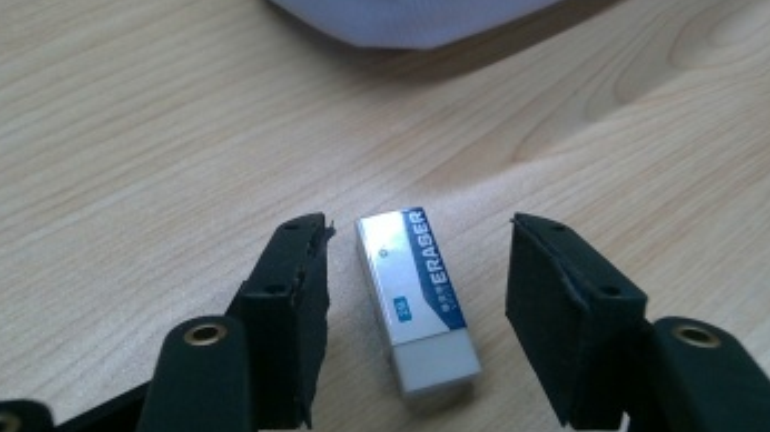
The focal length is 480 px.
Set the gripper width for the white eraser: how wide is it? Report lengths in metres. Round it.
0.02

